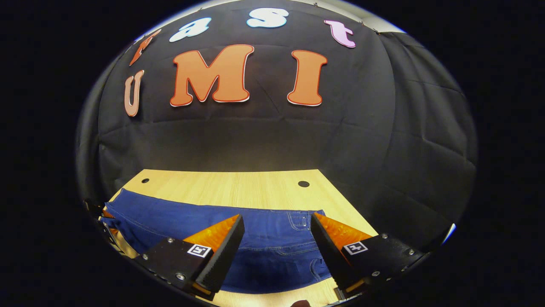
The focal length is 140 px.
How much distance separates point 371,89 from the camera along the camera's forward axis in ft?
1.503

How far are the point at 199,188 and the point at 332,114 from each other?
25.05 inches

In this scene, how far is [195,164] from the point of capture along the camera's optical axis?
539 millimetres

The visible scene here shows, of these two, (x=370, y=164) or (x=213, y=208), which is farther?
(x=370, y=164)

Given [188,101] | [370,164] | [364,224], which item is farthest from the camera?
[370,164]

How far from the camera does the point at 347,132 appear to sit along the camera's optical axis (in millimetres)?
546

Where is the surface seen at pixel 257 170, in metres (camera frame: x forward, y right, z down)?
(0.595, -0.068, 0.069)

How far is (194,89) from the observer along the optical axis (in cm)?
38.9

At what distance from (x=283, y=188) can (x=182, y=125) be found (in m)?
0.491

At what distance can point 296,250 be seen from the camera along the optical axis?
24.2 centimetres

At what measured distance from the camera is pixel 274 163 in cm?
58.5

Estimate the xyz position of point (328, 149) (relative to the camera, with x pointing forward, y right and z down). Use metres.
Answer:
(0.583, 0.248, -0.038)

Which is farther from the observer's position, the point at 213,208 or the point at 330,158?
the point at 330,158

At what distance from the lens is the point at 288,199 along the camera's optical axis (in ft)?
1.450

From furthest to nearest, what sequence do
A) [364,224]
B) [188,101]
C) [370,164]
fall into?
[370,164] > [188,101] > [364,224]

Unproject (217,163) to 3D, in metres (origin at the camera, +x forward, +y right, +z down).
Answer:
(0.551, -0.238, 0.032)

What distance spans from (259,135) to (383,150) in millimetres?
652

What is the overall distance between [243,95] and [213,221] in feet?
1.557

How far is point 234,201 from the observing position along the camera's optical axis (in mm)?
418

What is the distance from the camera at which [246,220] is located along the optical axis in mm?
344

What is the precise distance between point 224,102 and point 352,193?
82.8 centimetres

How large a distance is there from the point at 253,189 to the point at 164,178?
444mm

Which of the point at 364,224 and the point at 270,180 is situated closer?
the point at 364,224
